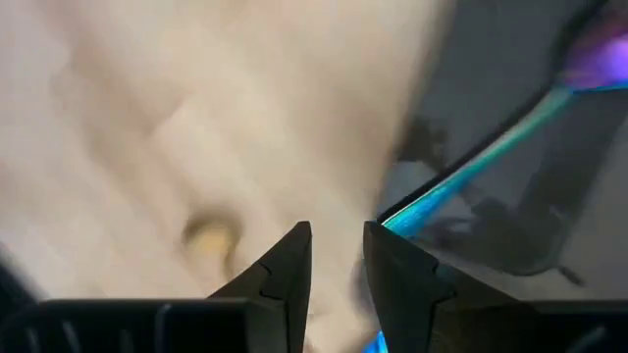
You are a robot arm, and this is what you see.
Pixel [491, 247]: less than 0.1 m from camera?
no
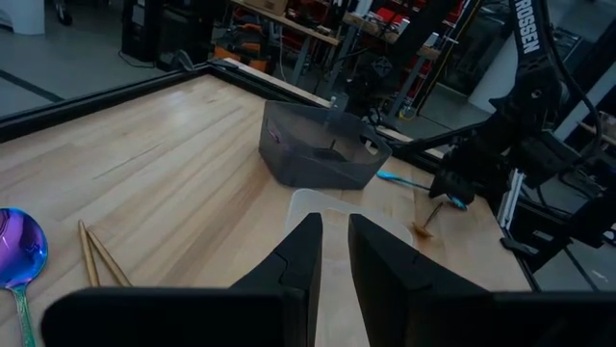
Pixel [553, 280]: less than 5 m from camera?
yes
